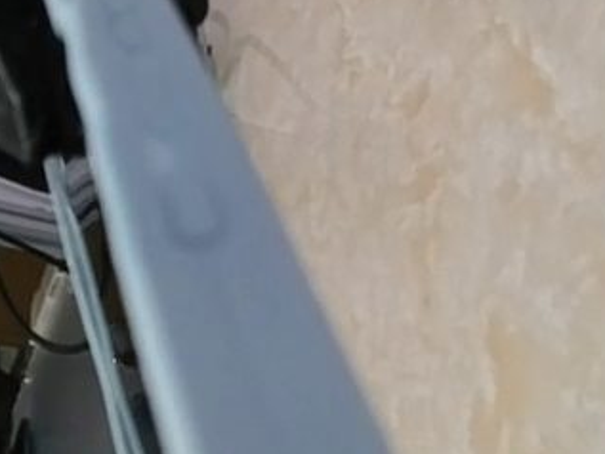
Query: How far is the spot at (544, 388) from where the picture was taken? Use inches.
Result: approx. 9.9 inches
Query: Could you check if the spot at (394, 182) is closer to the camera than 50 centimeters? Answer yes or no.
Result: yes
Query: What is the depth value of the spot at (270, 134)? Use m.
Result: approx. 0.488 meters
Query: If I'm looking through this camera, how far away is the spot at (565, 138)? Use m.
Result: approx. 0.265 meters
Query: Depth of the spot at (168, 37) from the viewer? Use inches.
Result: approx. 3.7 inches
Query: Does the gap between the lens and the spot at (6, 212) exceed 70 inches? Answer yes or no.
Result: no
